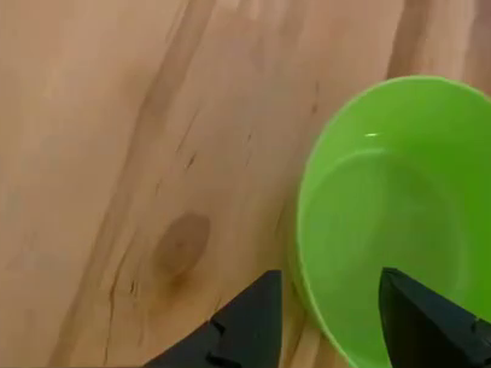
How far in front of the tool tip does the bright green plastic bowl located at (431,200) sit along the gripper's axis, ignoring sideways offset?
~7.6 centimetres
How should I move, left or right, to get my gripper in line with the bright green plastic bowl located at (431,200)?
Right
